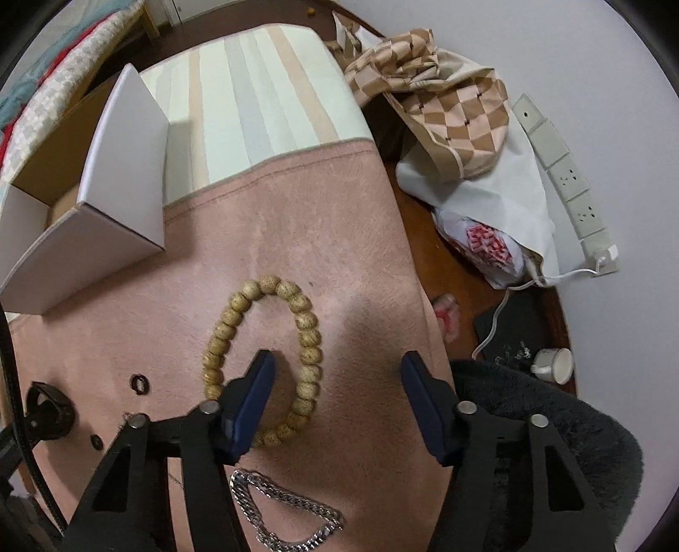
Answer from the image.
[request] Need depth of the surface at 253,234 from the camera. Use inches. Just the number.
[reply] 5.3
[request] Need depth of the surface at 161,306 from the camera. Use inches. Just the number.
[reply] 5.0
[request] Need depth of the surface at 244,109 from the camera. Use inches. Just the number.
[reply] 5.9
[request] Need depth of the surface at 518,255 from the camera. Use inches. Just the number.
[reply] 16.4
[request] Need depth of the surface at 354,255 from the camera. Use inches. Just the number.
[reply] 5.4
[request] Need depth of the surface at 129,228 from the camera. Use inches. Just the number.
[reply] 3.9
